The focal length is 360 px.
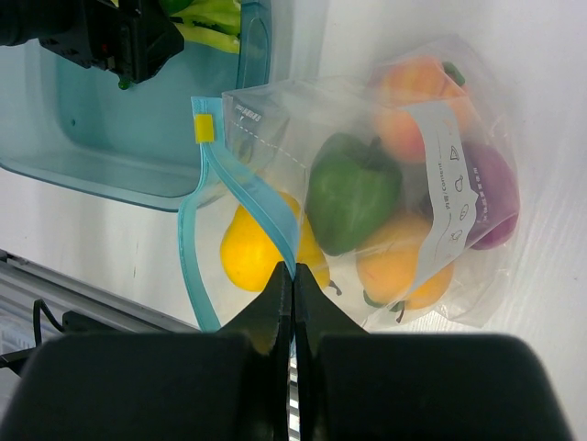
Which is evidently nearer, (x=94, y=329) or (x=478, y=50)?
(x=478, y=50)

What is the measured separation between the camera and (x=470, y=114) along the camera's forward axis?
11.09 inches

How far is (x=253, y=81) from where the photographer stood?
299mm

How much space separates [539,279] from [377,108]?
201 mm

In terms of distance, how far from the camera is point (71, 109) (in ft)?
1.512

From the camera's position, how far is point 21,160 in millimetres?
417

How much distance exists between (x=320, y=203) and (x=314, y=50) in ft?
0.538

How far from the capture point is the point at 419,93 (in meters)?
0.298

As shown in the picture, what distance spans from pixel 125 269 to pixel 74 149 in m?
0.173

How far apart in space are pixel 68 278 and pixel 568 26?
2.094ft

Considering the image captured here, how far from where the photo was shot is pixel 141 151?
0.431 metres

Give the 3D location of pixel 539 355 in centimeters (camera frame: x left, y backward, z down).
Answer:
(-21.3, -31.1, 11.4)

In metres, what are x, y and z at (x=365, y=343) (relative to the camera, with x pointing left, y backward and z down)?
(-0.006, -0.034, 0.011)

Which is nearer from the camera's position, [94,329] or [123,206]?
[123,206]

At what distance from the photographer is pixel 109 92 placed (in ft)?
1.422

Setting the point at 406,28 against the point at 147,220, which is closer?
the point at 406,28

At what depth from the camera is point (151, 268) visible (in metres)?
0.458

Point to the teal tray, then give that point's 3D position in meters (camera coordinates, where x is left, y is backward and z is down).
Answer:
[119,130], at (0.218, -0.438, -0.116)
